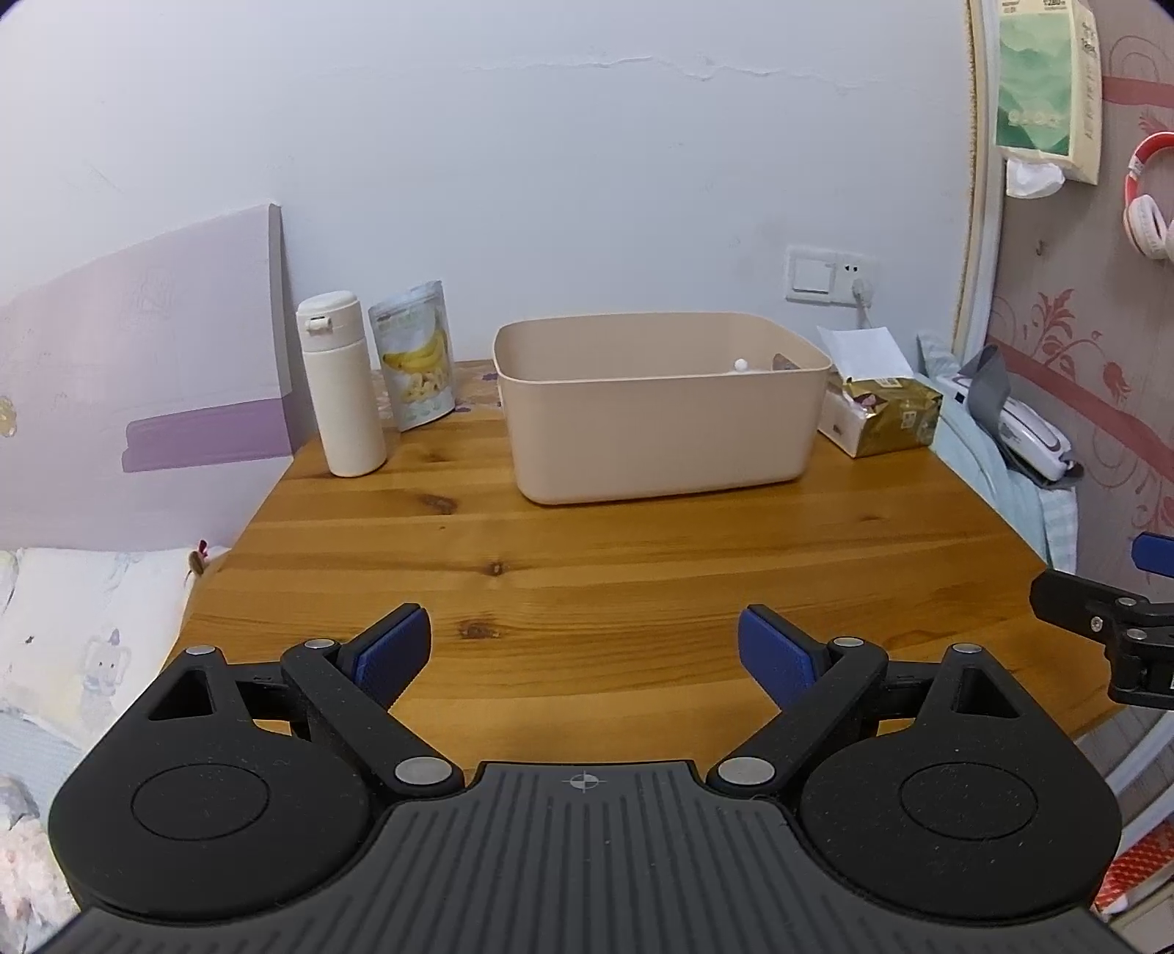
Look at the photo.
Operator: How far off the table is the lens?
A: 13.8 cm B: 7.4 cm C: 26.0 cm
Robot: C
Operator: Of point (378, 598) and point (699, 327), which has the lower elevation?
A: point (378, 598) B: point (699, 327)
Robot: A
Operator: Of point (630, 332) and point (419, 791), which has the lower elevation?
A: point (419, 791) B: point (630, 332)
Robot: B
